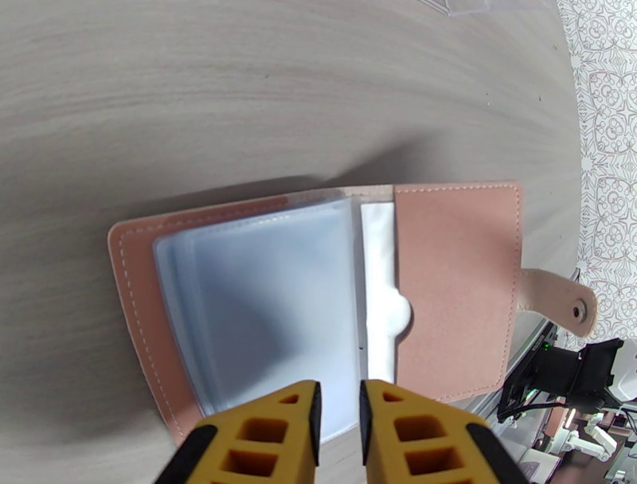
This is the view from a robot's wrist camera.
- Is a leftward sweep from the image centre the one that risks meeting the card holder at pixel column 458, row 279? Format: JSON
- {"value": "no"}
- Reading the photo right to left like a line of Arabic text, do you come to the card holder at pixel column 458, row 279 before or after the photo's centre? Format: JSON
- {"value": "before"}
